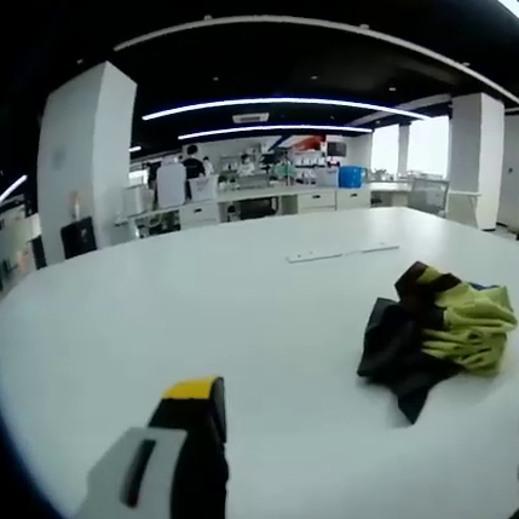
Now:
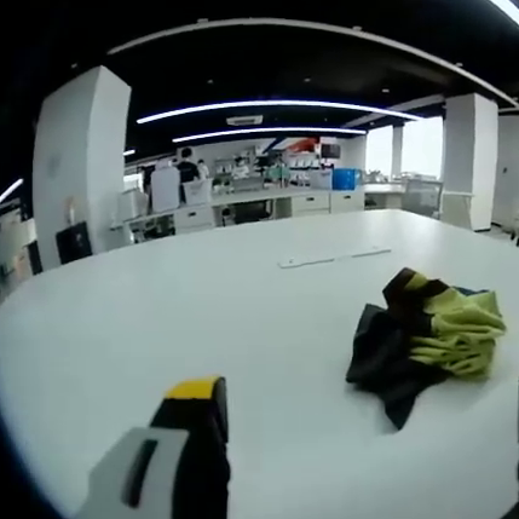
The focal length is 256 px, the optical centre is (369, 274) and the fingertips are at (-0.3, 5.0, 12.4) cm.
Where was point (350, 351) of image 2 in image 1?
[361, 344]
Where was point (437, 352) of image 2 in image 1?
[449, 346]
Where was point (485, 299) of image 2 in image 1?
[497, 293]
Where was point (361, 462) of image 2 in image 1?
[371, 456]
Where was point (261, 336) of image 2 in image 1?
[269, 331]
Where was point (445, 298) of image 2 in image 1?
[457, 292]
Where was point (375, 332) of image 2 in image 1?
[387, 324]
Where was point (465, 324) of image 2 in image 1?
[477, 318]
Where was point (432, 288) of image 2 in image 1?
[444, 282]
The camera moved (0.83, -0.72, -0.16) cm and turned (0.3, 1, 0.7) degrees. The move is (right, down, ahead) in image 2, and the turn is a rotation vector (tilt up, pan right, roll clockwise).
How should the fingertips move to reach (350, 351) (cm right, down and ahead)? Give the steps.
In image 1: (361, 344)
Lens distortion: small
Without the rotation = (361, 344) rotated by (-0.3, -1, -0.7) degrees = (357, 346)
Shift in x = 357 − 350 = 7 px, too small to triangulate
Depth ≈ 30.9 cm
Right of the camera ≈ -2.4 cm
Down from the camera ≈ 9.7 cm
Offset = (right, down, depth) − fingertips = (-2.4, 9.7, 30.9) − (-0.3, 5.0, 12.4) = (-2.1, 4.7, 18.5) cm
Between the fingers? no
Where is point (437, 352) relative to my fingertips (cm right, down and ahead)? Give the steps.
In image 1: (449, 346)
Lens distortion: small
Without the rotation = (449, 346) rotated by (-0.3, -1, -0.7) degrees = (445, 346)
Shift in x = 445 − 437 = 8 px, too small to triangulate
Depth ≈ 25.7 cm
Right of the camera ≈ 7.2 cm
Down from the camera ≈ 8.4 cm
Offset = (right, down, depth) − fingertips = (7.2, 8.4, 25.7) − (-0.3, 5.0, 12.4) = (7.5, 3.4, 13.3) cm
Between the fingers? no
